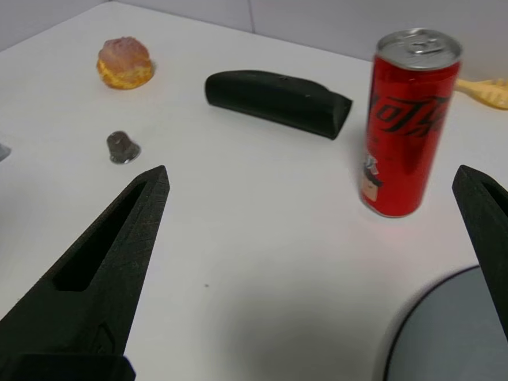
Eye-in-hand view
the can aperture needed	0.054 metres
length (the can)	0.156 metres
